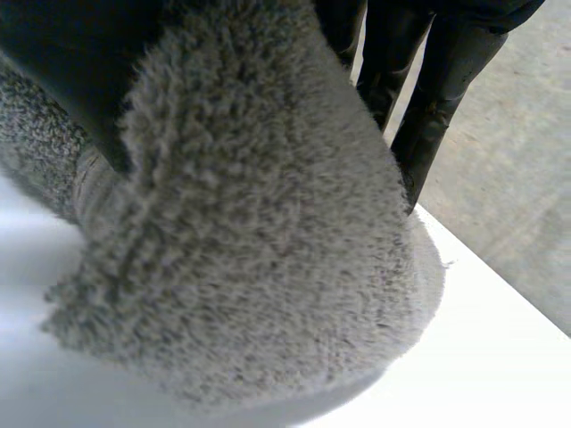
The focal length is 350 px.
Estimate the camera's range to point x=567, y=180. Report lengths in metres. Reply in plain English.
The distance between the lens and point x=567, y=180 is 0.508 meters.
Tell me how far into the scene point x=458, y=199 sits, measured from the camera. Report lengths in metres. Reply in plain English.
The range from the camera to point x=458, y=199 is 0.608 meters.
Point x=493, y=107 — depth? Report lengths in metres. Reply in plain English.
Along the camera's viewing axis, point x=493, y=107 is 0.585 meters out.
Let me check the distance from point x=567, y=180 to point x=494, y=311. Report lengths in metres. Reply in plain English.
Taking depth into account, point x=567, y=180 and point x=494, y=311 are 0.302 meters apart.
